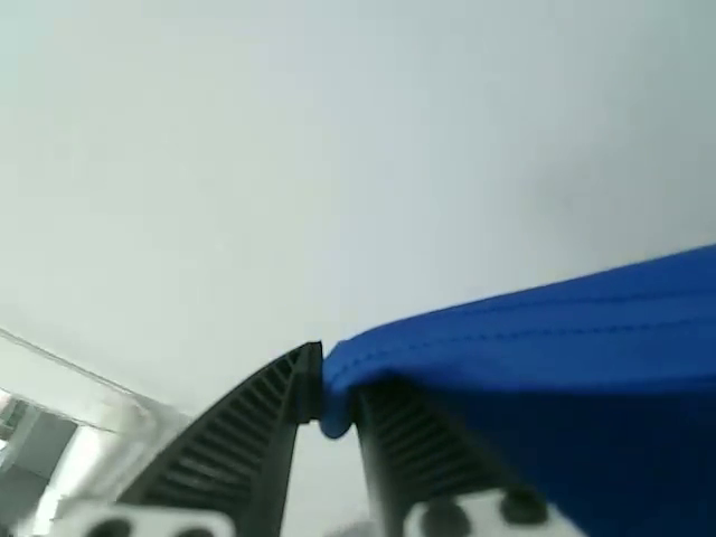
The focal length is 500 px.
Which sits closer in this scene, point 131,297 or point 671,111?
point 671,111

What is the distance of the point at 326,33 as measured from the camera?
0.284 m

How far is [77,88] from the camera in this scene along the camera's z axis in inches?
11.98

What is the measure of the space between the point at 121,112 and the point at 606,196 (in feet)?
1.058

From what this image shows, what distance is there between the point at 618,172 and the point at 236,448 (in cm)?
33.1

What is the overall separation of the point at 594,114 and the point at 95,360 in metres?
0.420

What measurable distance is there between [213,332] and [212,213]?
0.355 feet

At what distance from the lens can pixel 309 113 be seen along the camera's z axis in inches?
12.21

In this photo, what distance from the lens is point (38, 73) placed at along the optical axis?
11.79 inches

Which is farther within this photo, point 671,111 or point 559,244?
point 559,244

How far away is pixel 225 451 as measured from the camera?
9.2cm

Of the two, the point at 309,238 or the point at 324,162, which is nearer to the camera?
the point at 324,162

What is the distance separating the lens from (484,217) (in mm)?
351

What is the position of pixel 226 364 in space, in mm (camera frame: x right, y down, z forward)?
(-109, 80, 427)

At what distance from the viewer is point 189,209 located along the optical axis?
1.146 feet

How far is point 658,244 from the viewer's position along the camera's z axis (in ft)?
1.217

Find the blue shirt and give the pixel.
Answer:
(561, 358)

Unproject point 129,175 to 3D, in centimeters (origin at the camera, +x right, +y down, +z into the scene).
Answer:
(-15.0, -6.3, 33.6)
